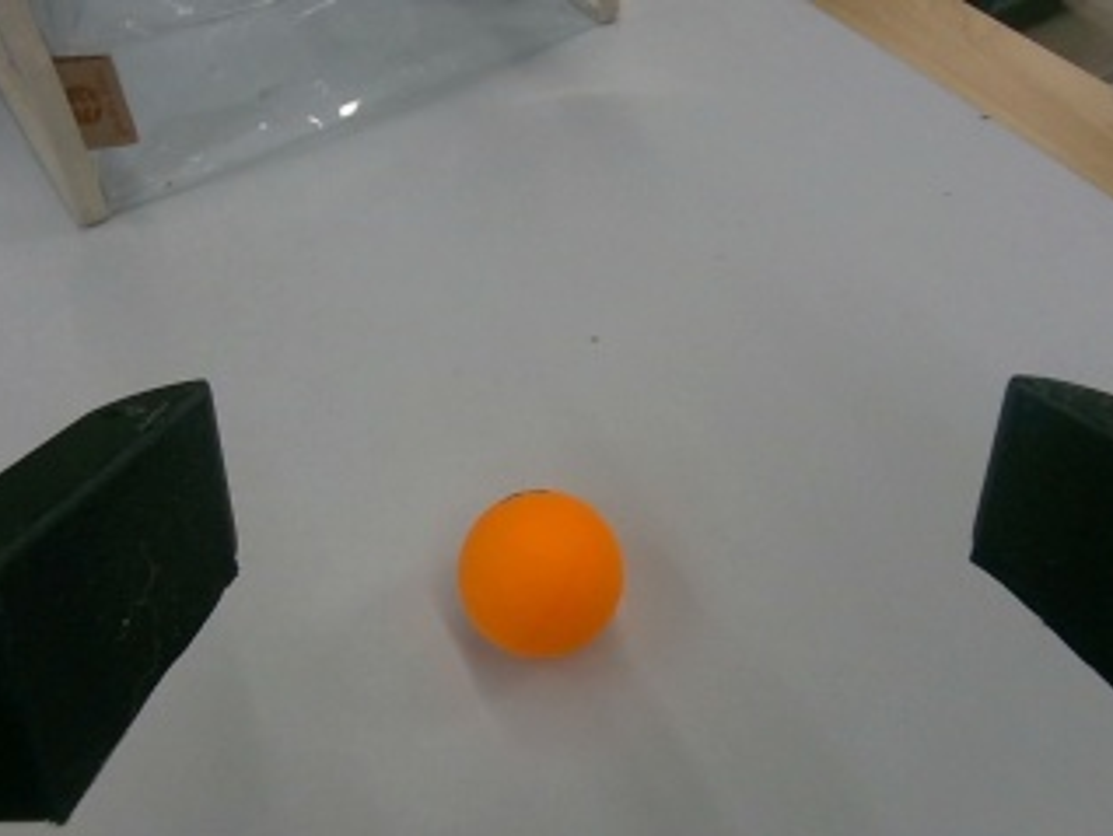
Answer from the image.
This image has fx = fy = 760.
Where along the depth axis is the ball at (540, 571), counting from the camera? 17 centimeters
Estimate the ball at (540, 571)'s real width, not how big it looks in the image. 4 centimeters
